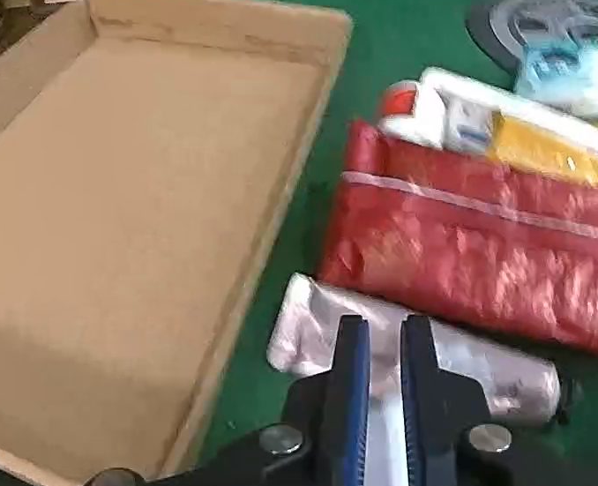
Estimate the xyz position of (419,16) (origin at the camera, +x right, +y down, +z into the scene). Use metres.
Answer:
(0.094, -0.182, 0.400)

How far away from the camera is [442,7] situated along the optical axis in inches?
16.16

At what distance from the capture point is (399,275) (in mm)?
192

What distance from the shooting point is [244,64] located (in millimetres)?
345

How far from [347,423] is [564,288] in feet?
0.434

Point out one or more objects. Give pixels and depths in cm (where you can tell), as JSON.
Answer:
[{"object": "daisy-print tube", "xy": [475, 373]}, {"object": "red pouch", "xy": [511, 258], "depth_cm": 18.7}, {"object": "open cardboard box", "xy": [78, 213], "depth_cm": 25.3}]

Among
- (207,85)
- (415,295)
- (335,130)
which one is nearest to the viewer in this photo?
(415,295)

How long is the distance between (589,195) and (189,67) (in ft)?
0.873

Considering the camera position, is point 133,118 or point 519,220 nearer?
point 519,220

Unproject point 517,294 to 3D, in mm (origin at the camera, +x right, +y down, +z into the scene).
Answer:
(78, 19, 183)

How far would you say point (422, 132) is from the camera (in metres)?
0.239

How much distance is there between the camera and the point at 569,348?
0.193 m

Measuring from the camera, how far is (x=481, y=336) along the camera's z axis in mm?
191

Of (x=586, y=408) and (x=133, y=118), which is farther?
(x=133, y=118)

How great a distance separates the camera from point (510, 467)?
66 millimetres

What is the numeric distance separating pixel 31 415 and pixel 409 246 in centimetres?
15.7

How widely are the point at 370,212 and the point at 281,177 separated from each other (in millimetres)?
79

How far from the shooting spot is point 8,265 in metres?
0.228
